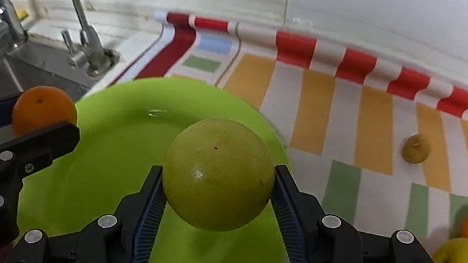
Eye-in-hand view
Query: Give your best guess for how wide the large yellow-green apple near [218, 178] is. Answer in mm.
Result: 44 mm or so.
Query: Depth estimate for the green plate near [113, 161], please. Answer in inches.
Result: 7.8 in.
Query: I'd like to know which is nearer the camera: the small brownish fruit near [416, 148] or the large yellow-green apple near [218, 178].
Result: Looks like the large yellow-green apple.
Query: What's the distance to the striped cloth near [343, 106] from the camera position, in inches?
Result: Close to 9.4 in.
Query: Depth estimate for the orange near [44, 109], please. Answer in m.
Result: The orange near [44, 109] sits about 0.123 m away.
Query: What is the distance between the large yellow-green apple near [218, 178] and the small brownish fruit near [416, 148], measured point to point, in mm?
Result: My estimate is 189 mm.
